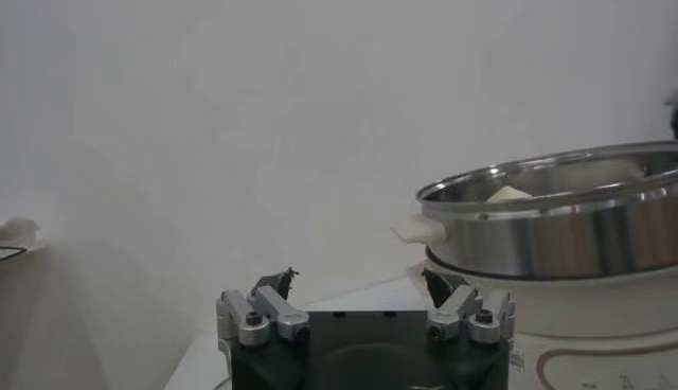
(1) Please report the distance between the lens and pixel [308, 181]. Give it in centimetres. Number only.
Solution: 69.8
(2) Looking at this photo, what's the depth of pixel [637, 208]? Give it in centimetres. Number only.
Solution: 26.6
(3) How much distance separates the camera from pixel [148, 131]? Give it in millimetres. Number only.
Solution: 643
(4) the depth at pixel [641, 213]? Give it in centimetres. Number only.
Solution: 26.6
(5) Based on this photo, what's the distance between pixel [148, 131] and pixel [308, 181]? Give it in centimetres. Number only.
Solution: 31.0
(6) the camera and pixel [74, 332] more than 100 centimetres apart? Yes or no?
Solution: no
